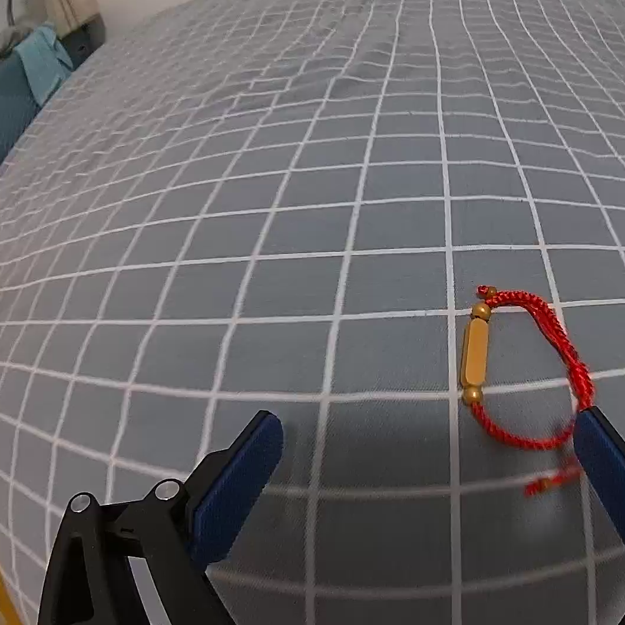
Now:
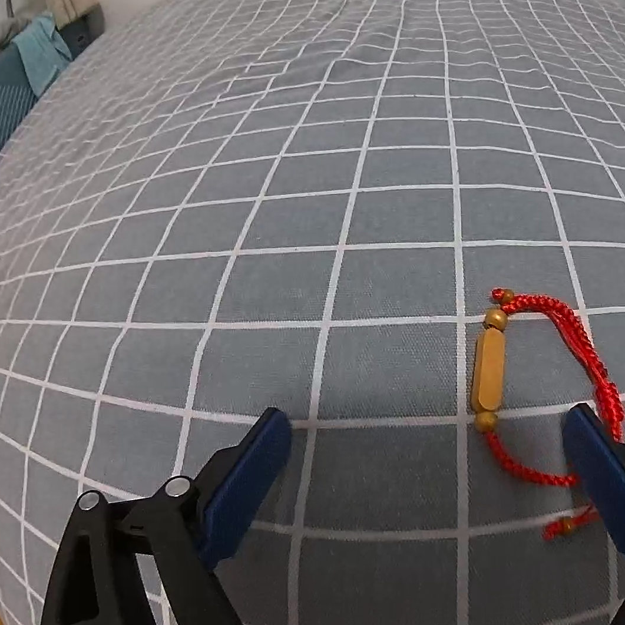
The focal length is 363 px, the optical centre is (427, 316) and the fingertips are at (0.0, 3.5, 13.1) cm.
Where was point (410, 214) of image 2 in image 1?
[407, 223]
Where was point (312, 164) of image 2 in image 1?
[319, 178]
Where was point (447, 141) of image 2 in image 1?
[440, 156]
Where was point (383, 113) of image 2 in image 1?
[381, 130]
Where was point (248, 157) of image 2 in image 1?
[260, 171]
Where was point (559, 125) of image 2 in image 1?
[543, 137]
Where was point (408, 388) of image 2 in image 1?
[407, 369]
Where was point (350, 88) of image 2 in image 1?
[350, 105]
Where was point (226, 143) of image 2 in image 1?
[238, 157]
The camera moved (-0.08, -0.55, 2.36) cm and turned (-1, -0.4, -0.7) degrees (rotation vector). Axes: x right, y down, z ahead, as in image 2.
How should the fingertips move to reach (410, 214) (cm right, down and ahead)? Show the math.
Same point in image 1: (407, 223)
Lens distortion: small
Corrected for the turn = (407, 223) rotated by (1, 0.4, 0.7) degrees = (411, 216)
Shift in y = 216 − 214 = 2 px, too small to triangulate
Depth by eye ≈ 15.9 cm
Right of the camera = (x − centre x) × depth ÷ focal length = (410 − 427) × 15.9 ÷ 363 = -0.7 cm
Down from the camera = (y − centre y) × depth ÷ focal length = (214 − 316) × 15.9 ÷ 363 = -4.5 cm
Offset = (right, down, depth) − fingertips = (-0.7, -4.5, 15.9) − (0.0, 3.5, 13.1) = (-0.7, -8.0, 2.8) cm
Would closing now pinch that exact spot? no
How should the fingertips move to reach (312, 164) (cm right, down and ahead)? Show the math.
Same point in image 1: (319, 178)
Lens distortion: too large to triangulate
Depth by eye ≈ 17.8 cm
Right of the camera ≈ -6.2 cm
Down from the camera ≈ -8.3 cm
Offset = (right, down, depth) − fingertips = (-6.2, -8.3, 17.8) − (0.0, 3.5, 13.1) = (-6.2, -11.8, 4.7) cm
Would closing now pinch that exact spot? no
